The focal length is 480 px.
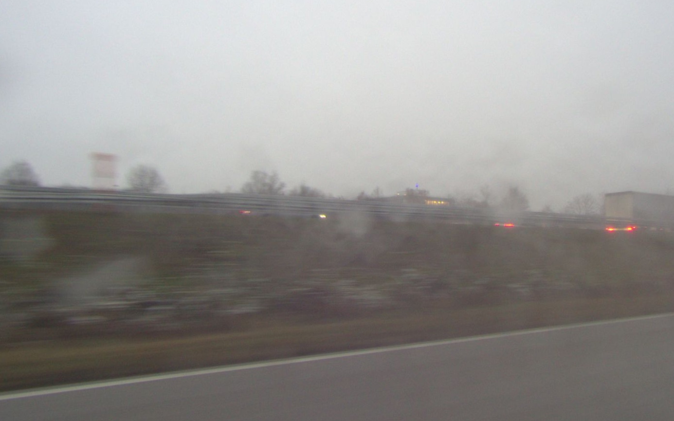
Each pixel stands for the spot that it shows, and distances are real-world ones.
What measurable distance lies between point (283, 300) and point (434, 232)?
931 centimetres

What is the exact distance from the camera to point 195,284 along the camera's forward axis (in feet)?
47.7

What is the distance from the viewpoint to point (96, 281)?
44.3ft

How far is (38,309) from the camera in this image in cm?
1217

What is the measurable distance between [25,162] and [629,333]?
18717mm

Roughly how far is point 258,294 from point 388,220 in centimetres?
824

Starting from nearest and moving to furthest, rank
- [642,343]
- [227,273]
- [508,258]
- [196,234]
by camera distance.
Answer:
[642,343]
[227,273]
[196,234]
[508,258]

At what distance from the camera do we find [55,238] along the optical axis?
14.4 metres

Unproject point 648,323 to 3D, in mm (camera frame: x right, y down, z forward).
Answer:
(5398, 1876, 7952)

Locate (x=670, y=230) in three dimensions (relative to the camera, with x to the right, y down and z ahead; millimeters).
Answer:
(23949, 1405, 33143)

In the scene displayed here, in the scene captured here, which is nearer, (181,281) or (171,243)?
(181,281)

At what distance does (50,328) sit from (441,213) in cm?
1749

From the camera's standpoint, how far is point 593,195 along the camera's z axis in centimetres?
4449

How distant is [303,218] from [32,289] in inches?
374

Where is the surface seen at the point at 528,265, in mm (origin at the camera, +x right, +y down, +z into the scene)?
(9129, 2488, 22330)

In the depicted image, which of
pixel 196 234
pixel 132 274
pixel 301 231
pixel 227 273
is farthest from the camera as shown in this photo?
pixel 301 231

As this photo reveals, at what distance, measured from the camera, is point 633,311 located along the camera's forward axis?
9197mm

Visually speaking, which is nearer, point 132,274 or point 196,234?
point 132,274

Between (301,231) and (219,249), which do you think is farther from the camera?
(301,231)

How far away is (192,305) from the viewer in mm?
13745

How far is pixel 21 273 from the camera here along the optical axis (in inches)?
519

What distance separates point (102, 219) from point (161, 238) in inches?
75.9

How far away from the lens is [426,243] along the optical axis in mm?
20775
